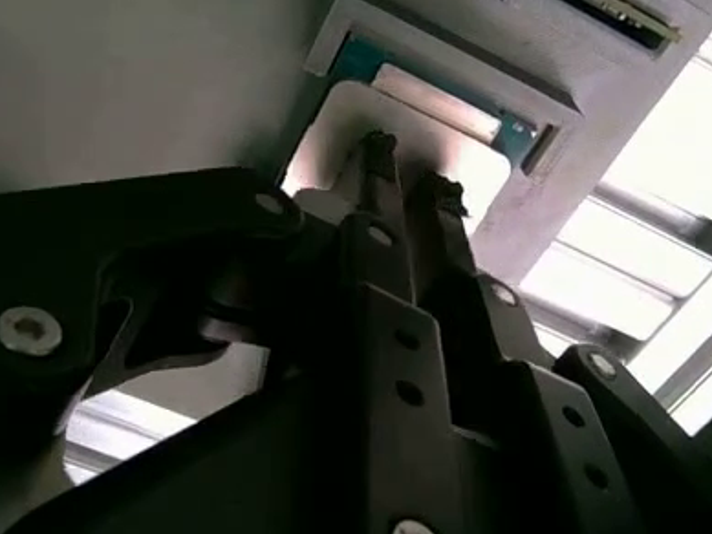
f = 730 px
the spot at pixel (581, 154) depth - 168 mm.
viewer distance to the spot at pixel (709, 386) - 216 mm.
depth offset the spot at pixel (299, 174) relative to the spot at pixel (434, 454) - 82 mm.
